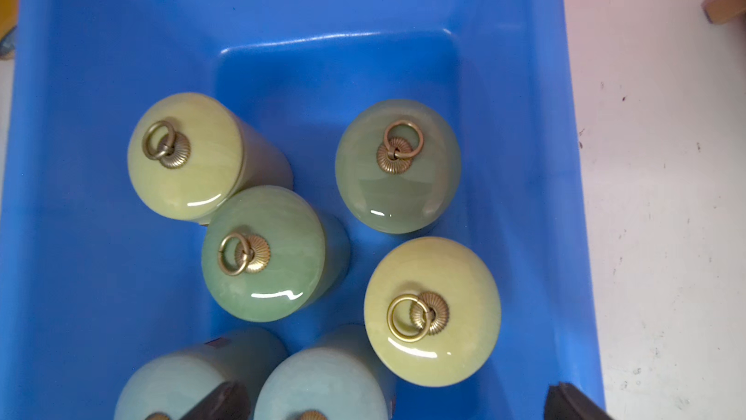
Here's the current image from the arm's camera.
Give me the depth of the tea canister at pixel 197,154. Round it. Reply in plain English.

The tea canister at pixel 197,154 appears at a camera distance of 0.20 meters.

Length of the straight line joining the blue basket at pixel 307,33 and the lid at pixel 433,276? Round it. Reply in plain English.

A straight line from the blue basket at pixel 307,33 to the lid at pixel 433,276 would be 0.26 meters long.

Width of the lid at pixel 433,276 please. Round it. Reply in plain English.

The width across the lid at pixel 433,276 works out to 0.08 meters.

